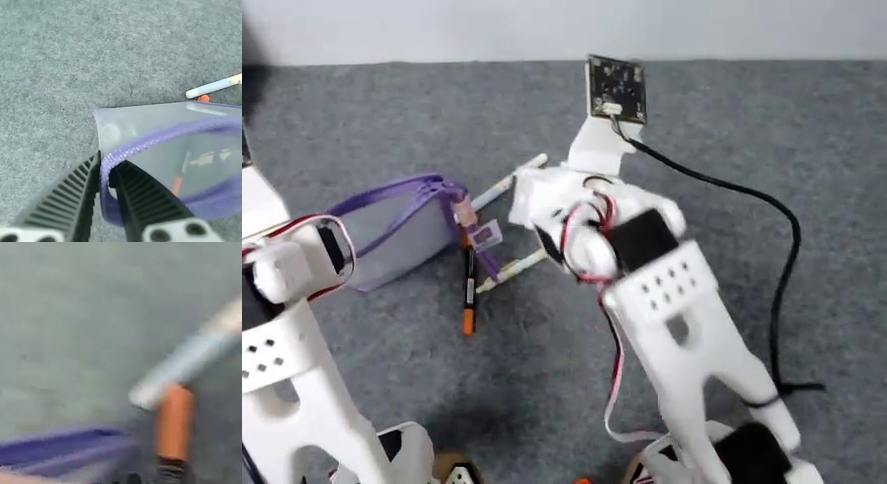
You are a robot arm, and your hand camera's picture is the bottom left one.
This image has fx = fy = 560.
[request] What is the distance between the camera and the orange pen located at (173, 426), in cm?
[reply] 31.1cm
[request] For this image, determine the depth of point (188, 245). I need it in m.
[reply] 0.365m
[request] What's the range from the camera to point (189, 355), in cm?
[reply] 33.4cm
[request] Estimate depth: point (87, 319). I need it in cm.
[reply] 38.3cm
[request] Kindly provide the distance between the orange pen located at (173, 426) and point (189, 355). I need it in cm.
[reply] 4.7cm
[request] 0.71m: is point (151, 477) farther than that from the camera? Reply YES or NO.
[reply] NO
